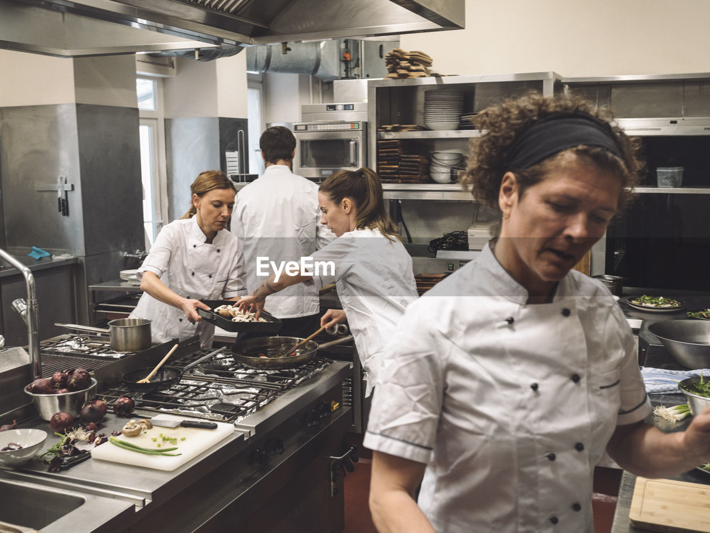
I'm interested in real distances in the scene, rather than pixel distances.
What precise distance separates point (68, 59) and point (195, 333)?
261 cm

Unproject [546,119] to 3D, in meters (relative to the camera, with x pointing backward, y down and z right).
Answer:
(-1.11, -0.24, 0.31)

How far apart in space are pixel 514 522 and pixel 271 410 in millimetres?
1213

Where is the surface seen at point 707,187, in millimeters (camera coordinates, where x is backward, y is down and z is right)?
(-4263, -494, 2199)

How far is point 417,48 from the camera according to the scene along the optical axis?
5178 millimetres

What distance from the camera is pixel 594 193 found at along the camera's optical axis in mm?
1043

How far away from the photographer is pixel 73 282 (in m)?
5.02

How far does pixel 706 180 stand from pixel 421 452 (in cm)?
393

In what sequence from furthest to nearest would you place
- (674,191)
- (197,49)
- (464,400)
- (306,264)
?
1. (674,191)
2. (306,264)
3. (197,49)
4. (464,400)

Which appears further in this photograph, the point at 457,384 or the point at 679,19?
the point at 679,19

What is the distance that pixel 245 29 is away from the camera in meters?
2.63

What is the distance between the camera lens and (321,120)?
4981mm

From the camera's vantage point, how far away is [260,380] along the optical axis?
8.28 feet

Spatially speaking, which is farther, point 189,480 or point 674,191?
point 674,191

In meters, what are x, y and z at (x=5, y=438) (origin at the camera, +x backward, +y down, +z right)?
(-1.89, 0.47, -0.96)

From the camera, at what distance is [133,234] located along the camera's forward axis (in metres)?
5.44

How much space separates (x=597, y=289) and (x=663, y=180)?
3418 millimetres

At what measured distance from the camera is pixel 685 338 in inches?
107

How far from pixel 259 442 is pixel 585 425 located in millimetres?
1302

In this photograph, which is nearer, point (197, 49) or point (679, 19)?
point (197, 49)

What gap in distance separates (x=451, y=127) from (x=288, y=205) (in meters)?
1.39

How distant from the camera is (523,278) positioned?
117cm

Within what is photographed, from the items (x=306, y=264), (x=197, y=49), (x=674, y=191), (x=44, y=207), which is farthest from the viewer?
(x=44, y=207)
